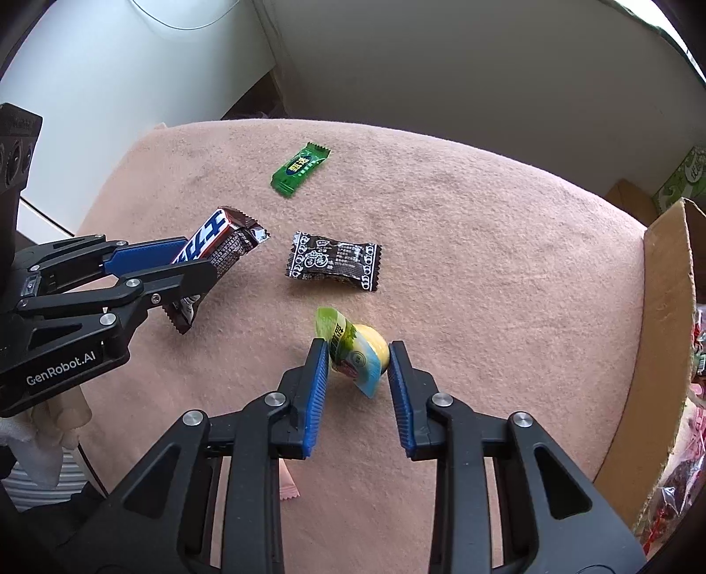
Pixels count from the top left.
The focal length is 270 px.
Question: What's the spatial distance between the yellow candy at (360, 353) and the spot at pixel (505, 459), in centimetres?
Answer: around 6.8 cm

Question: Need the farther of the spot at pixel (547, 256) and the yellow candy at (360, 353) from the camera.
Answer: the spot at pixel (547, 256)

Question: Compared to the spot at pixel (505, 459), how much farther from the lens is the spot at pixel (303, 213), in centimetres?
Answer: around 11.5 cm

